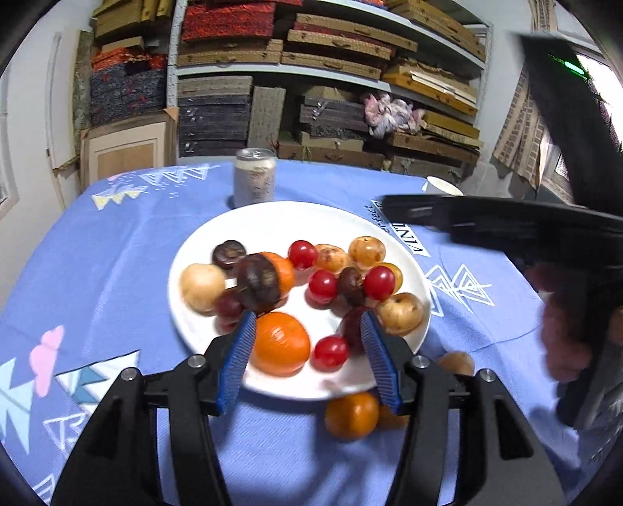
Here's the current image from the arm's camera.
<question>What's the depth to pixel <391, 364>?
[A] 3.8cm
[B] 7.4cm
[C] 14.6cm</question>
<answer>B</answer>
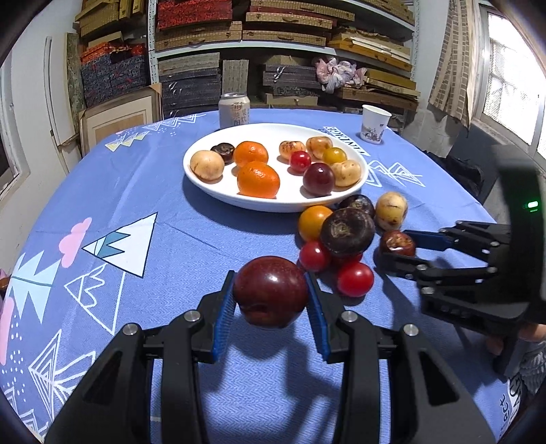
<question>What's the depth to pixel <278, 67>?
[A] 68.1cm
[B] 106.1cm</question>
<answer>B</answer>
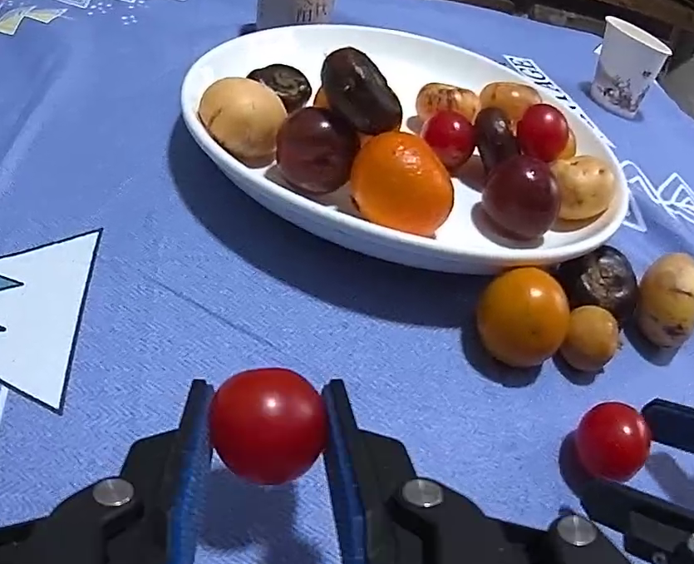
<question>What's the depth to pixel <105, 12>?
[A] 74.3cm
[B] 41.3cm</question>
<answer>B</answer>
